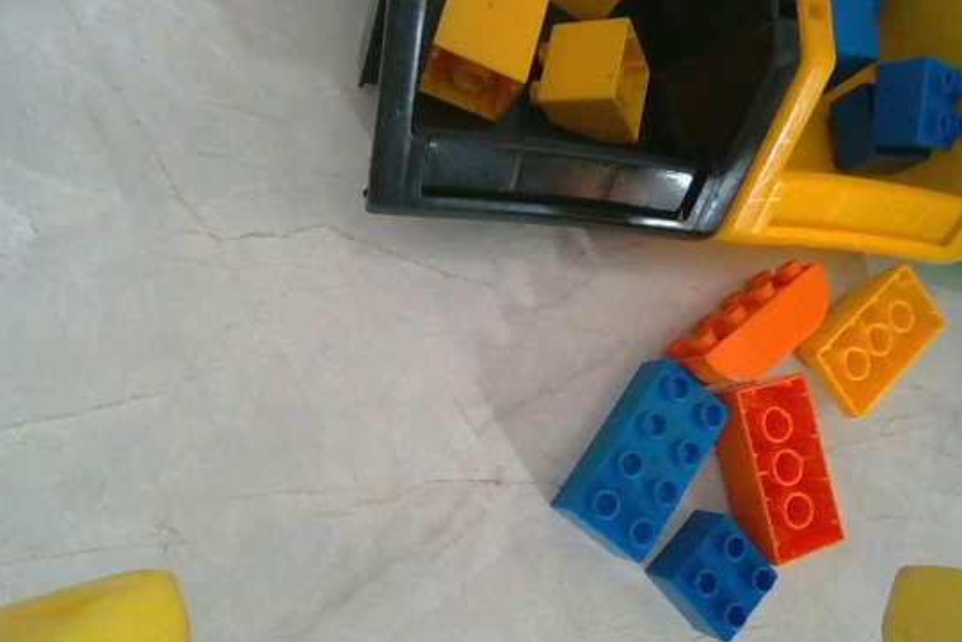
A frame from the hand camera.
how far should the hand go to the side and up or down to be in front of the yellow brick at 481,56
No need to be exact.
0.02m left, then 0.06m up
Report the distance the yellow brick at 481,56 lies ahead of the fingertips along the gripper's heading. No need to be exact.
Roughly 0.17m
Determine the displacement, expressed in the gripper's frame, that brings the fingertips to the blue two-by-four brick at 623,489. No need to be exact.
0.03m right, then 0.07m down, then 0.12m forward
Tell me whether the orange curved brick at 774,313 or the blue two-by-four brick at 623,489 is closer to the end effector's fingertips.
The blue two-by-four brick
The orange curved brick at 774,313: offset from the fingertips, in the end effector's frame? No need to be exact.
0.09m right, then 0.03m down, then 0.16m forward
